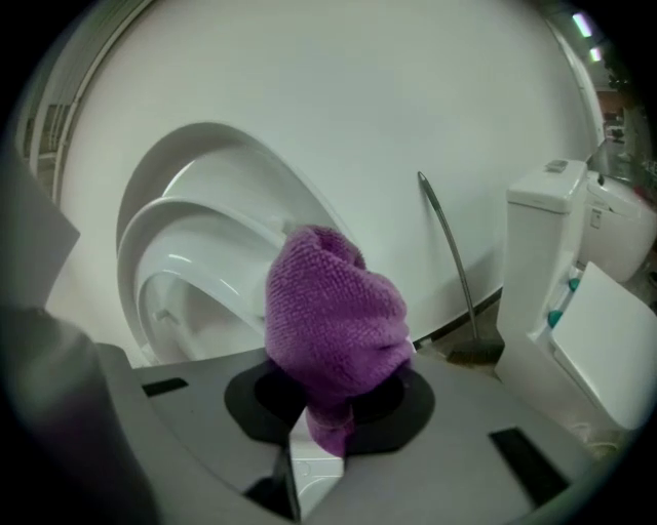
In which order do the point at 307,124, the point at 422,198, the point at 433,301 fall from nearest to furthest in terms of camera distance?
the point at 307,124 < the point at 422,198 < the point at 433,301

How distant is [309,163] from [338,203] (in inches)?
5.21

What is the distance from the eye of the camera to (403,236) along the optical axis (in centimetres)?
45.8

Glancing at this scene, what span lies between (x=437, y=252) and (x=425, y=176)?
0.26 m

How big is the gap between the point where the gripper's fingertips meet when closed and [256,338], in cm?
14.0

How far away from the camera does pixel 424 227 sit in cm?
44.9

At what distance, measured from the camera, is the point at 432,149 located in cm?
35.3

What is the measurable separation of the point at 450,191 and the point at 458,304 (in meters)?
0.50

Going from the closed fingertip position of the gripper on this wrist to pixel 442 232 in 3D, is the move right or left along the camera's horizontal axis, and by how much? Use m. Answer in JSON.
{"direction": "right", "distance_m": 0.386}

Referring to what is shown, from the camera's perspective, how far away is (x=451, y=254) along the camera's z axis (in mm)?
490

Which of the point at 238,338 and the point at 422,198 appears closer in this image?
the point at 238,338

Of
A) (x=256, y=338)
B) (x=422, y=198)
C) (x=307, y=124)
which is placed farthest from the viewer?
(x=422, y=198)

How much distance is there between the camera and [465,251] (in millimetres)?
478

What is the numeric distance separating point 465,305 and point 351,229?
0.68m

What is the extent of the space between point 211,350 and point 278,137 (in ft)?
1.62

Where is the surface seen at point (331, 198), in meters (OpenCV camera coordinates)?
(0.000, -0.171, 0.404)

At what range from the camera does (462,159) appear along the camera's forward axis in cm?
35.8

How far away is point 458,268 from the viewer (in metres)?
0.43

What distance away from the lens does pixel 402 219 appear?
17.24 inches

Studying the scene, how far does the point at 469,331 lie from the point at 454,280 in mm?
327

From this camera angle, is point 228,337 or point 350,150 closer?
point 228,337

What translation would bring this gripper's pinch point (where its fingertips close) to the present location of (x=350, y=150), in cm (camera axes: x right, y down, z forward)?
(5.9, -34.7, 25.2)

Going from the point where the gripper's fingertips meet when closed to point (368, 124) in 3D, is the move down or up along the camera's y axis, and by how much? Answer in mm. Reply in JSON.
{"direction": "up", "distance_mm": 420}

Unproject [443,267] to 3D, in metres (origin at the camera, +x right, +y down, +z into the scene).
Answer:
(0.424, 0.023, 0.508)

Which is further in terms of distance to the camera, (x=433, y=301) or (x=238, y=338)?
(x=433, y=301)

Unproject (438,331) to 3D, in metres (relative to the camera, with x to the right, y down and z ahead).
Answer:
(0.533, 0.350, 0.639)

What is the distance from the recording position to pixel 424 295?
549 millimetres
